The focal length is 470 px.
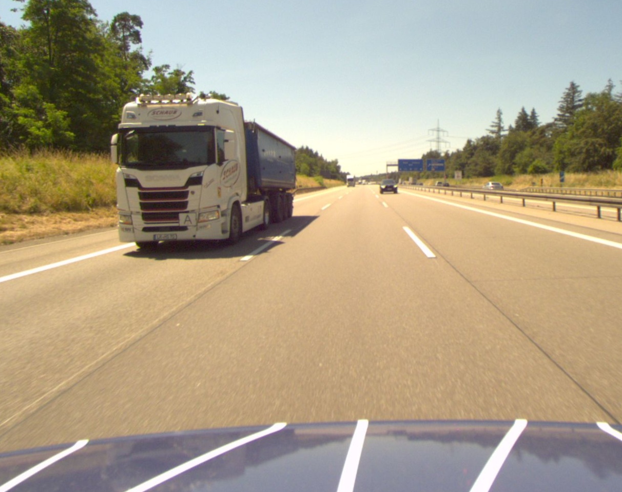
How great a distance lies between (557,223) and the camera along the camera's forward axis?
15.5 metres

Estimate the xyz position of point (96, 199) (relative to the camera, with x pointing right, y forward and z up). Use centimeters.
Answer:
(-956, 2235, 228)

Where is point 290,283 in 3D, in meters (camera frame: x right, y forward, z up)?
(-0.29, 7.90, -0.58)

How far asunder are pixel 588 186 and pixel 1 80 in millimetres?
61574

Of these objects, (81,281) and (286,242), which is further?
(286,242)

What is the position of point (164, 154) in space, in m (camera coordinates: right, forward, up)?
(-3.71, 12.40, 2.41)

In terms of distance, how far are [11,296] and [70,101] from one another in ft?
113

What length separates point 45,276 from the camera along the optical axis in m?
9.89

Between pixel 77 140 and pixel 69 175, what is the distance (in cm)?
1250

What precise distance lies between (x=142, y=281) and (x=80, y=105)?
29481mm

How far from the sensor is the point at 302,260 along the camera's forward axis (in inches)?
394

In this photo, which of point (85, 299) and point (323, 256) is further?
point (323, 256)

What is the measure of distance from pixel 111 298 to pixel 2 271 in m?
4.66

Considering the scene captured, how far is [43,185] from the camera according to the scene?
20466mm

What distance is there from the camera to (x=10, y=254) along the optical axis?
13.6 meters

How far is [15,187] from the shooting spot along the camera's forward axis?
18.5 m

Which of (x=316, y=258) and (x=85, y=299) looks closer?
(x=85, y=299)

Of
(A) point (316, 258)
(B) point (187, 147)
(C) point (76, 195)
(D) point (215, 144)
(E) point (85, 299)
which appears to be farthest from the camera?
(C) point (76, 195)

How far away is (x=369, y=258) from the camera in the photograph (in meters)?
10.1

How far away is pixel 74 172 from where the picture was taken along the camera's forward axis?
24.4 m

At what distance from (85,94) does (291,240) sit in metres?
31.3

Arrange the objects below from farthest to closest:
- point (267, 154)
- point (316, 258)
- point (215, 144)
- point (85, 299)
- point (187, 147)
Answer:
point (267, 154), point (187, 147), point (215, 144), point (316, 258), point (85, 299)

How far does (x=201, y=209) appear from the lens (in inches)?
435
